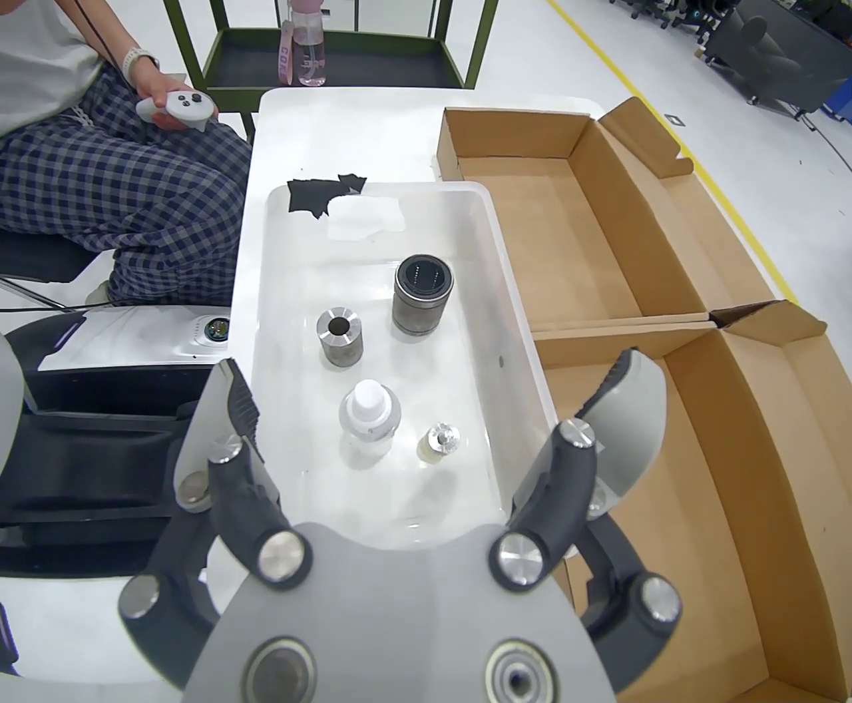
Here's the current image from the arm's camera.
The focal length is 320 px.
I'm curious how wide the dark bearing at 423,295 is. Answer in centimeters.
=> 4.7
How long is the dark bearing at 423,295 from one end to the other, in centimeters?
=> 8.1
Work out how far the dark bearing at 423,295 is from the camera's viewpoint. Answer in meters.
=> 0.271
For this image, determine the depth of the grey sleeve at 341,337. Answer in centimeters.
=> 27.0
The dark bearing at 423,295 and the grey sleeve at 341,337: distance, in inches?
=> 3.0
